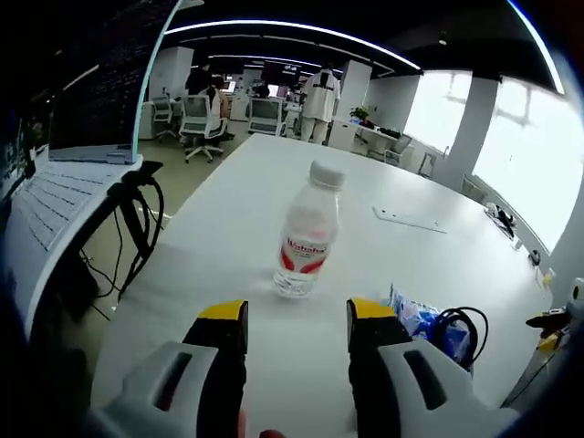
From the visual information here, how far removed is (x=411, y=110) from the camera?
3491 millimetres

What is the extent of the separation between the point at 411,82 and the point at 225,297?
559.4 centimetres

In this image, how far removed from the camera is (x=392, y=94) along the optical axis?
421.9 centimetres

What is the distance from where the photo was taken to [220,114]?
2.07m

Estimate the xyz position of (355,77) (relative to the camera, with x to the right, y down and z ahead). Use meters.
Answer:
(1.718, -4.192, 4.453)

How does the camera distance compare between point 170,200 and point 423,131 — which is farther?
point 423,131

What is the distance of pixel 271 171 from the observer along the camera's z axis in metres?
0.55

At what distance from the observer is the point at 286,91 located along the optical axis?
271.0cm

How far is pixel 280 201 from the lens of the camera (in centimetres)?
42.7

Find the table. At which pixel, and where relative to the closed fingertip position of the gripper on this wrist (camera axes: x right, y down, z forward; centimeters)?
(228, 210), offset (-13.5, -6.4, 23.9)

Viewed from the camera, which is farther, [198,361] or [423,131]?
[423,131]

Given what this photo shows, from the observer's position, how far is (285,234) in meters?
0.18

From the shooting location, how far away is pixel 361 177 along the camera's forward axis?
67.7cm

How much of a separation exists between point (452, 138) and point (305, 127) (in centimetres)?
261.7

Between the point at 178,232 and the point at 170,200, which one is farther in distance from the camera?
the point at 170,200

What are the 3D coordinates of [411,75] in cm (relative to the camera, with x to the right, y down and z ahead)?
(298.0, -371.0, 332.2)

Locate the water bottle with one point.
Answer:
(307,232)

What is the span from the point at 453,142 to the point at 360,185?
3192 mm

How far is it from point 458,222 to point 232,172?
2.846 ft
